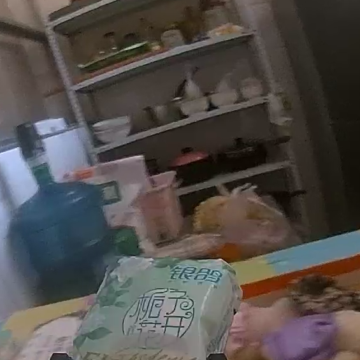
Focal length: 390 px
In this image, the depth of the green pack located at (156, 356) is roughly 0.10 metres.
Relative to the camera, the spot at pixel (256, 122) sits at a depth of 2.22 metres.
Of the pair the spot at pixel (81, 273) and the spot at pixel (6, 69), the one farther out is the spot at pixel (6, 69).
From the viewpoint of this photo, the spot at pixel (188, 325) is 0.11 metres away.
The camera is separated from the spot at pixel (66, 15) by 1.89 metres.
The spot at pixel (336, 186) is at a depth of 1.92 metres.
The spot at pixel (329, 229) appears at a camera distance of 2.20 metres.
The vector from the green pack located at (156, 356) to the spot at pixel (336, 186) has a length of 1.99 metres.
